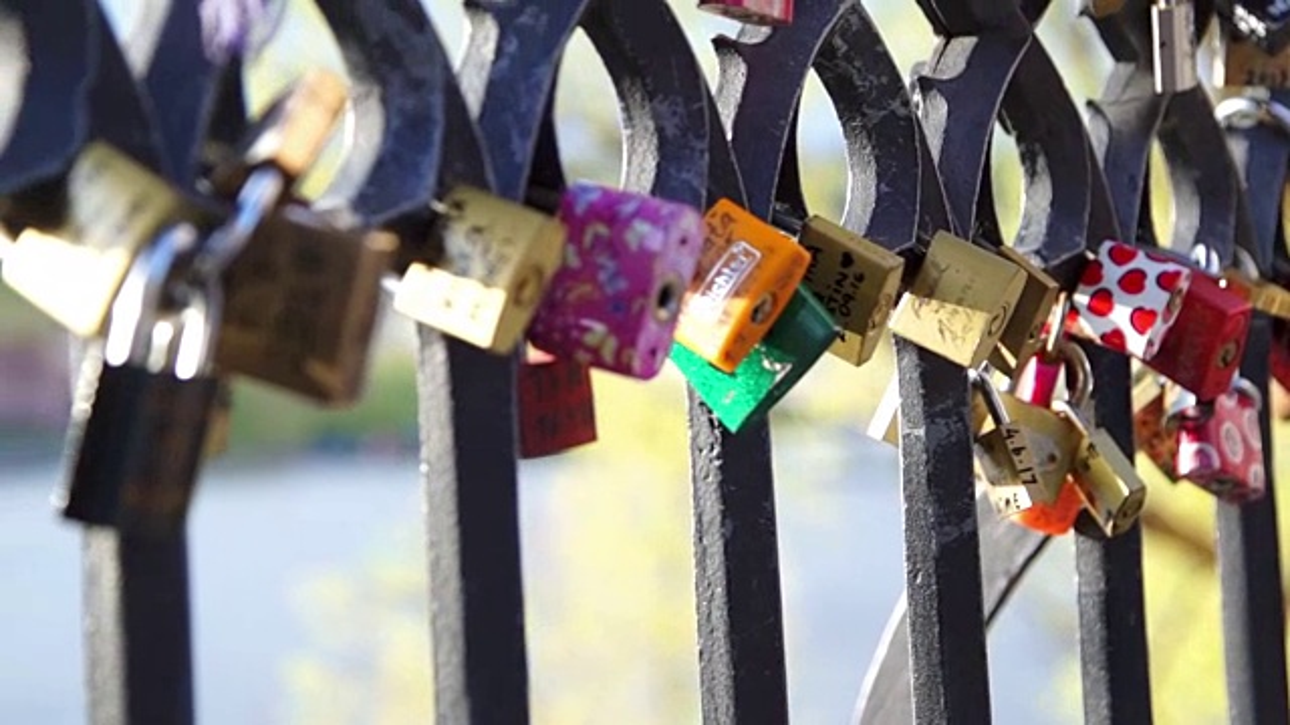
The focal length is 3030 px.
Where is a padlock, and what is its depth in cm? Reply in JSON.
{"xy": [144, 405], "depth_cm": 61.2}
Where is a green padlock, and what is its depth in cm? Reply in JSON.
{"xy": [762, 363], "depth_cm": 79.1}
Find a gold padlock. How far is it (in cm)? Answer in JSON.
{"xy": [305, 305], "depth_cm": 62.4}
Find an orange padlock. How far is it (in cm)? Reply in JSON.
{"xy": [738, 284], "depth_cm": 76.5}
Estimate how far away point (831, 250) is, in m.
0.822
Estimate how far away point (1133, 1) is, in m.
1.010
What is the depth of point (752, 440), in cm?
81.9
